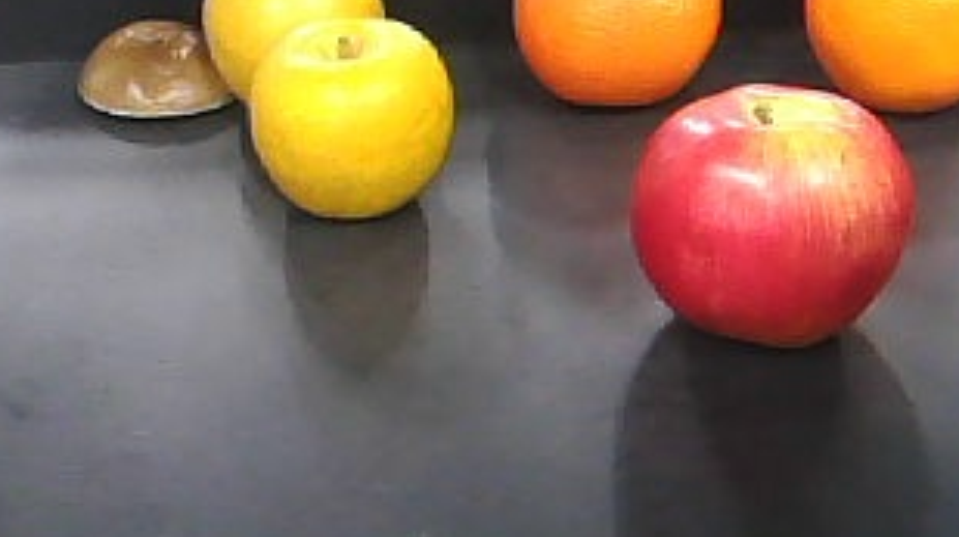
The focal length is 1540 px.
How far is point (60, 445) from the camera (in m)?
0.506
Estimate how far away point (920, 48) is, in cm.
65.2
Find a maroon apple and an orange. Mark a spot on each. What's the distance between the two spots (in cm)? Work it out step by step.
Maroon apple: pixel (771, 197), depth ≈ 48.8 cm
Orange: pixel (910, 1), depth ≈ 64.4 cm
Offset in the image plane ≈ 13.0 cm
Depth offset = 64.4 − 48.8 = 15.6 cm
Total distance = √(offset in the image plane² + depth offset²) = √(13.0² + 15.6²) = 20.3 cm
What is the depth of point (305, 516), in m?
0.472
